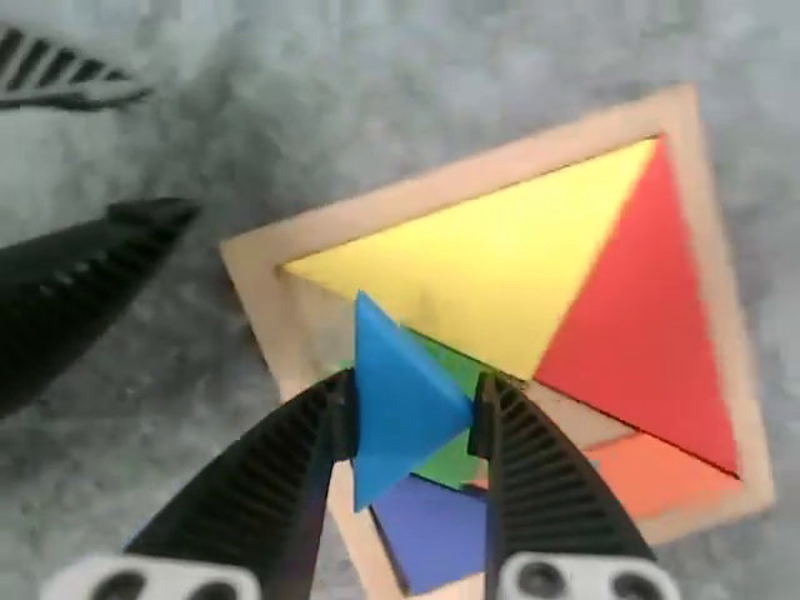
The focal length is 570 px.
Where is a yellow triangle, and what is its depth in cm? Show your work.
Pixel: (484, 274)
Edge pixels: (469, 200), (529, 376)
Span in pixels = sqrt((529 - 469)^2 + (376 - 200)^2) = 186 px
Real span: about 4.9 cm
Depth = focal length * real span / span in pixels = 570 * 4.9 / 186 = 15.0 cm
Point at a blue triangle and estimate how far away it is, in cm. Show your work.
Pixel: (415, 409)
Edge pixels: (359, 401), (471, 402)
Span in pixels = sqrt((471 - 359)^2 + (402 - 401)^2) = 112 px
Real span: about 2.4 cm
Depth = focal length * real span / span in pixels = 570 * 2.4 / 112 = 12.2 cm
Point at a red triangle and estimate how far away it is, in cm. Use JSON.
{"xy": [629, 353], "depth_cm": 15.1}
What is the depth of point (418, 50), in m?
0.141
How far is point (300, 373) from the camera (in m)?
0.150
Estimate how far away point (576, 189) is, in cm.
14.1
